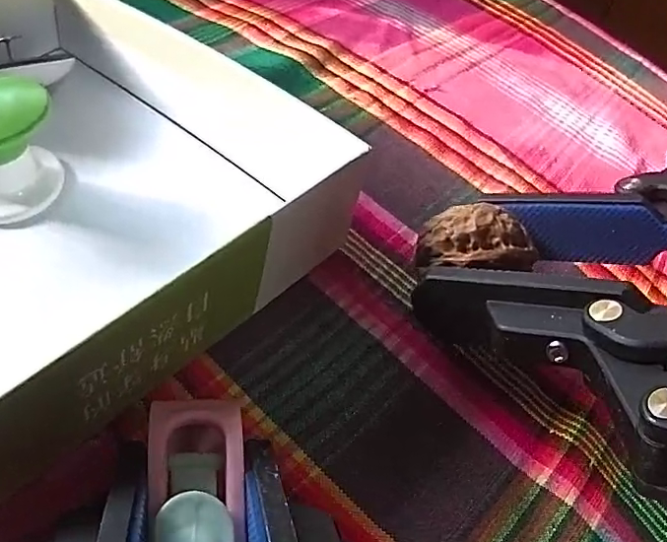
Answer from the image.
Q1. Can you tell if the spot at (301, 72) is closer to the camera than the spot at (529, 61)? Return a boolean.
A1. True

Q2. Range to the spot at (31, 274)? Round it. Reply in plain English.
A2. The camera depth at the spot at (31, 274) is 6 in.

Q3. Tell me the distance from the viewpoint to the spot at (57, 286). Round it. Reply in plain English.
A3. The range from the camera to the spot at (57, 286) is 6 in.

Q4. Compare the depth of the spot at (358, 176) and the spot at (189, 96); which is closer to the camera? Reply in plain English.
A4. Comparing how far the spot at (358, 176) and the spot at (189, 96) are from the camera, the nearer is the spot at (358, 176).

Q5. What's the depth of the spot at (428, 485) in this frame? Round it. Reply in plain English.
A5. Measured from the camera, the spot at (428, 485) is 5 in away.

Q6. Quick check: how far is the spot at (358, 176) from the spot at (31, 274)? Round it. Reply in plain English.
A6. Straight-line distance, the spot at (358, 176) to the spot at (31, 274): 3 in.

